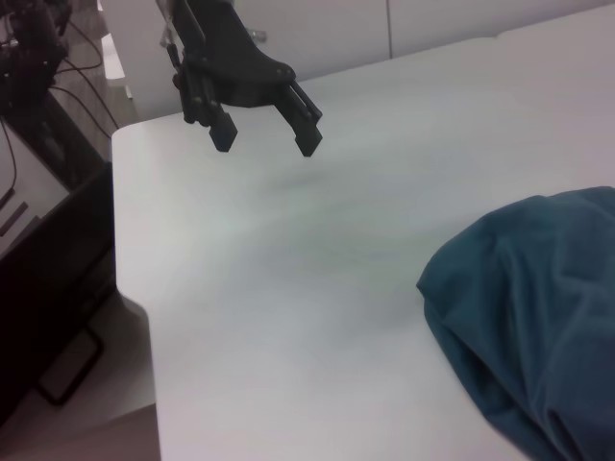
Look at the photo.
[request] Estimate the camera's range to point (578,166).
1) 57.1 cm
2) 8.1 cm
3) 15.5 cm
4) 29.8 cm
[reply] 1)
[request] I'm checking: point (56,395) further than 90 cm from the camera?
1) Yes
2) No
[reply] 2)
[request] How much more depth does point (299,347) have than point (564,251)?
1) 4.0 cm
2) 0.9 cm
3) 8.4 cm
4) 1.9 cm
[reply] 3)
[request] The shirt seen at (538,299): less than 60 cm from camera?
1) No
2) Yes
[reply] 2)
